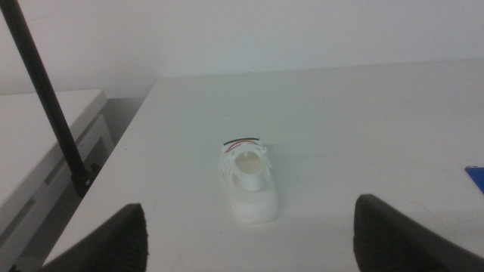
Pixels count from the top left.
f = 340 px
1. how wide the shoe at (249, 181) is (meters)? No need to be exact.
0.04 m
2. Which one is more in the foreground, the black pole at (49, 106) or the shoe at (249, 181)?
The shoe
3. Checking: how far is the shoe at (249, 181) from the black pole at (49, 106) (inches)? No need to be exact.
11 in
